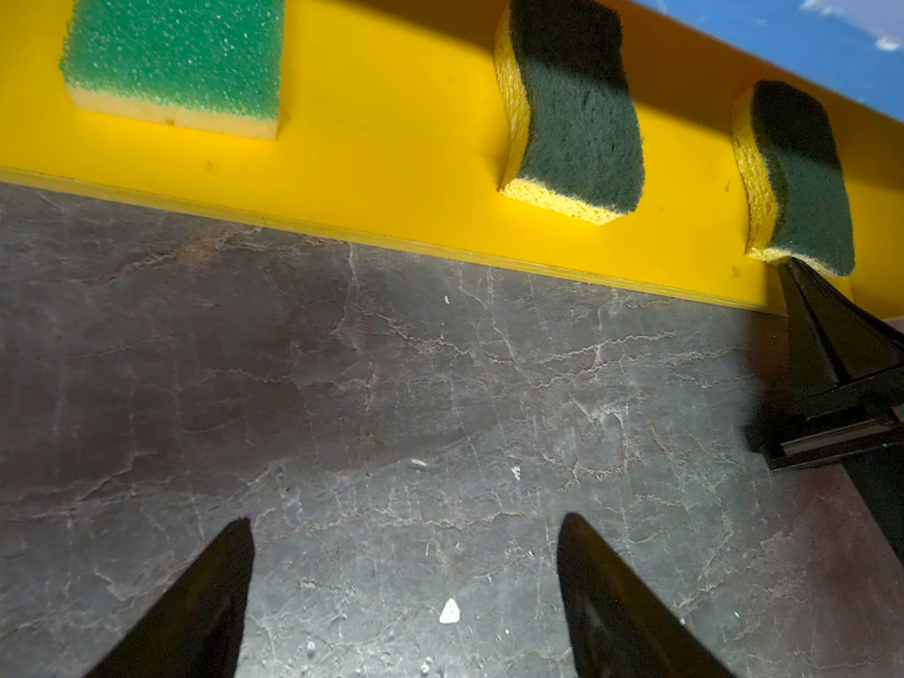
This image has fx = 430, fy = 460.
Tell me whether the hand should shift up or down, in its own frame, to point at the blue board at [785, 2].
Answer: Up.
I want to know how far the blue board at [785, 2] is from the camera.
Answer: 7.4 cm.
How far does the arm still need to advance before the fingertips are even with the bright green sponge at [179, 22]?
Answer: 11.3 cm.
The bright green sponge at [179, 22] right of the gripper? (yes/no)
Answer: No.
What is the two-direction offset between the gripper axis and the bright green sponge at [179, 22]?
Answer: Left: 8.0 cm; up: 10.2 cm.
